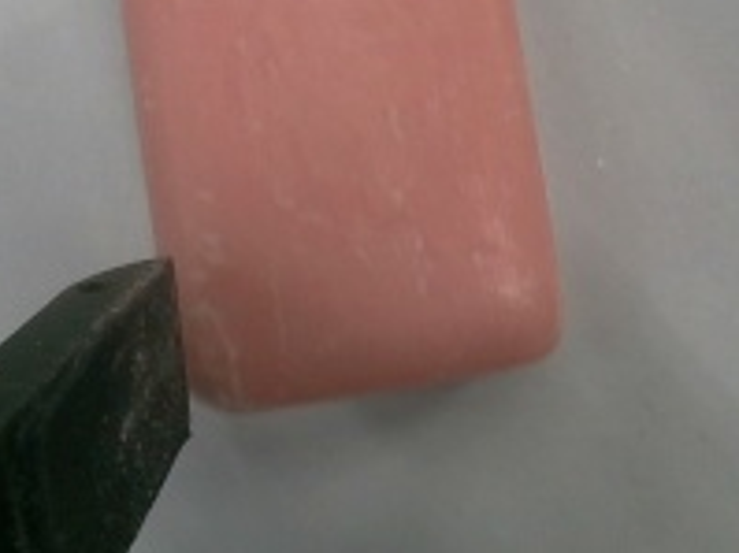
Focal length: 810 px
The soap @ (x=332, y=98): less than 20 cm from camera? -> Yes.
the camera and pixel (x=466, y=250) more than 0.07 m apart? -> Yes.
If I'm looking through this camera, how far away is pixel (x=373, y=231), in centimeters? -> Approx. 10.2 cm.
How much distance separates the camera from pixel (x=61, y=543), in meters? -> Approx. 0.068 m.
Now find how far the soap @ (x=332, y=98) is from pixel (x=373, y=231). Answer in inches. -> Approx. 0.7 in.
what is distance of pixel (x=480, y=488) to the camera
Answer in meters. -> Approx. 0.129 m.
